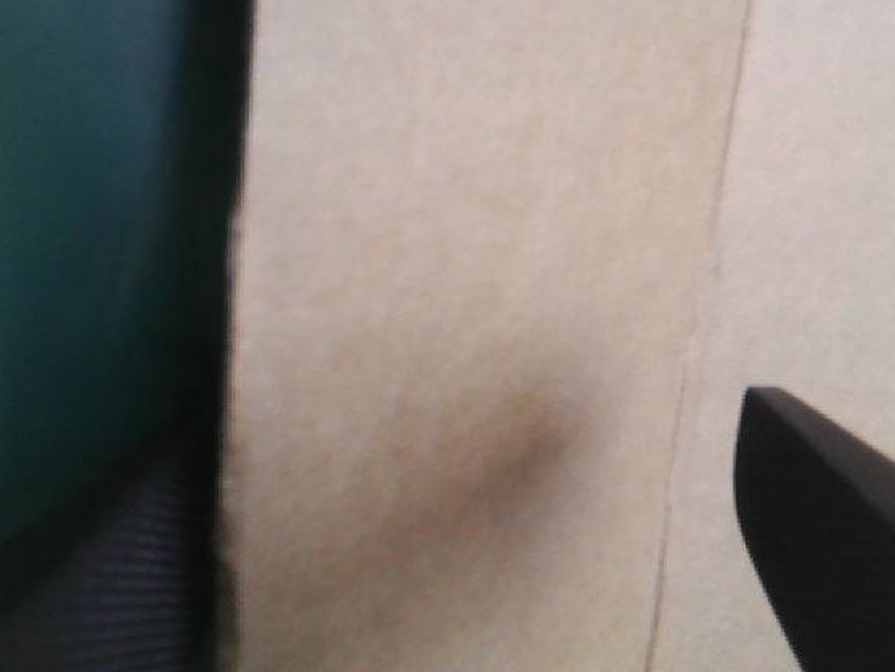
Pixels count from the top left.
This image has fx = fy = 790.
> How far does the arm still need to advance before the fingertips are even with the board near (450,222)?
0.6 in
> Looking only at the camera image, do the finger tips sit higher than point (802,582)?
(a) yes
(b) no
a
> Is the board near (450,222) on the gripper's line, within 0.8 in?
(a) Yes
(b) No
b
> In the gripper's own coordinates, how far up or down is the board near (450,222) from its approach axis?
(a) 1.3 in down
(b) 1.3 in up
b
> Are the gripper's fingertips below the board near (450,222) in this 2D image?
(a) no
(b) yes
b
